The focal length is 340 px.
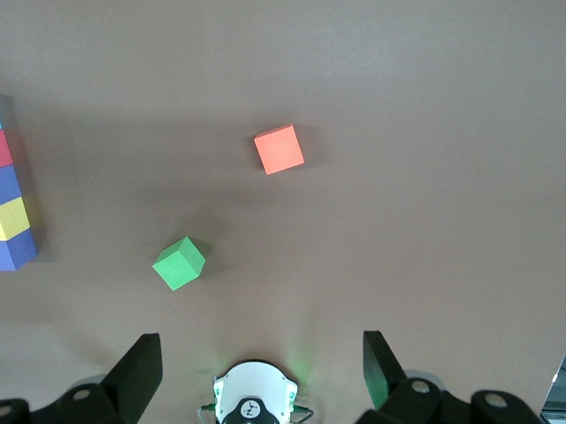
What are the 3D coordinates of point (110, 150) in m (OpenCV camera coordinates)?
(-0.303, -0.109, 0.590)

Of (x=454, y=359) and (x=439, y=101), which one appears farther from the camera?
(x=454, y=359)

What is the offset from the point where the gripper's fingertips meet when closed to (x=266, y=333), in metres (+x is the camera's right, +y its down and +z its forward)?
(-0.028, 0.197, 0.566)

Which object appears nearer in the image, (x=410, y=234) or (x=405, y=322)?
(x=410, y=234)

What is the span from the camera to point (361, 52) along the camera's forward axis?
0.532 m

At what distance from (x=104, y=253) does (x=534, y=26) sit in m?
0.829

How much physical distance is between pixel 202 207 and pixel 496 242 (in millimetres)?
560

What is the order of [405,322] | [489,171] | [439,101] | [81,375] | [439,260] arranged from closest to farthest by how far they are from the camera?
[439,101] → [489,171] → [439,260] → [405,322] → [81,375]

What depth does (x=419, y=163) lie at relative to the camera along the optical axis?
59.5 cm

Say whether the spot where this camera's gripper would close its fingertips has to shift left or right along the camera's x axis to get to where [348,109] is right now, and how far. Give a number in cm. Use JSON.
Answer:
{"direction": "right", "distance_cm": 11.6}

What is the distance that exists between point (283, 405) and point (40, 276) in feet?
1.847

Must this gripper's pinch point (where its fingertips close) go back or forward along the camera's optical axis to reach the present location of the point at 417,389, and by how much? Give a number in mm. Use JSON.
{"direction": "back", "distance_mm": 61}

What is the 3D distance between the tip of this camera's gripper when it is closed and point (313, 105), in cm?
46.6

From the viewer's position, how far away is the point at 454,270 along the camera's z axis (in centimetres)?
67.1

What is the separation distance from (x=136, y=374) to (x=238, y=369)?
68.1 cm

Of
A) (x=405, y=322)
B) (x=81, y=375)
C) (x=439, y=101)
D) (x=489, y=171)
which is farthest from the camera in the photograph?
(x=81, y=375)

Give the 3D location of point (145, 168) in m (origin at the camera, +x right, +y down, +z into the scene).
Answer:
(-0.245, -0.080, 0.600)

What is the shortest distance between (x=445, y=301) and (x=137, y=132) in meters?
0.671

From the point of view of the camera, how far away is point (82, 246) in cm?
65.6

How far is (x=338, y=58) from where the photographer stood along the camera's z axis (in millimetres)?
536

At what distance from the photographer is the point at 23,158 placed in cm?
59.5

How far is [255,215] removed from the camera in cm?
63.2

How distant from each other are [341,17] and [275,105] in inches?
6.48

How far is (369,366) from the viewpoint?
14.3cm

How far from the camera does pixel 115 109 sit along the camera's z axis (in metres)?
0.565

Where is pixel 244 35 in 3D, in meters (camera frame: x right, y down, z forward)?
(-0.062, -0.274, 0.525)

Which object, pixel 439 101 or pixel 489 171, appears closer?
pixel 439 101
